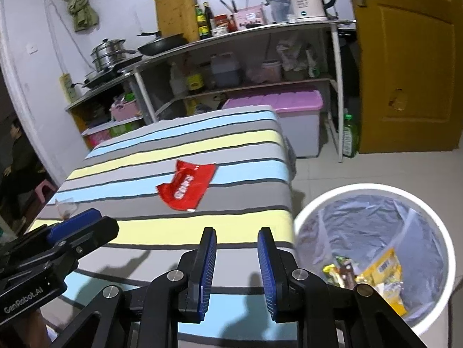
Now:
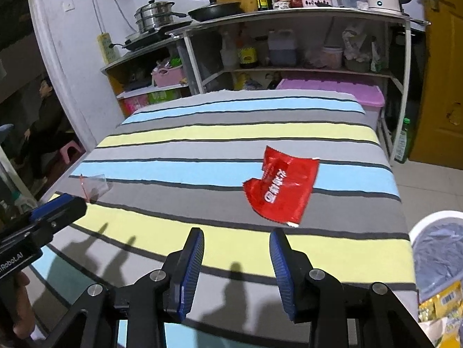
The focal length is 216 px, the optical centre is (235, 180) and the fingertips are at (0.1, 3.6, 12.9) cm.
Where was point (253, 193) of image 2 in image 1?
[165, 193]
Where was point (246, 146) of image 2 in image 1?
[171, 163]
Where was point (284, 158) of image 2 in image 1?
[191, 167]
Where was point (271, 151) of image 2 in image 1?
[181, 163]
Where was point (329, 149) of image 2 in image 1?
[230, 154]
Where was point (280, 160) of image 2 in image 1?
[188, 168]
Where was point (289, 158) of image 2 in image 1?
[195, 166]
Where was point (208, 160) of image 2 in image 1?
[144, 177]
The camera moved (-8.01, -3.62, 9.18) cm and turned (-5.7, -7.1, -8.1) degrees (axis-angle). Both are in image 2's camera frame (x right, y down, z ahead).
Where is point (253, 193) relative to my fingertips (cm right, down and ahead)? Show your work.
Same point in image 1: (165, 193)
Lens distortion: too large to triangulate
Estimated depth ≈ 21.6 cm
Right of the camera = (x - centre x) * depth / focal length = (253 - 235) * 21.6 / 216 = 1.8 cm
Down from the camera = (y - centre y) * depth / focal length = (193 - 180) * 21.6 / 216 = 1.3 cm
Offset = (right, down, depth) - fingertips = (1.8, 1.3, 21.6) - (0.1, 3.6, 12.9) = (1.7, -2.3, 8.7) cm
Would closing now pinch that exact spot? no
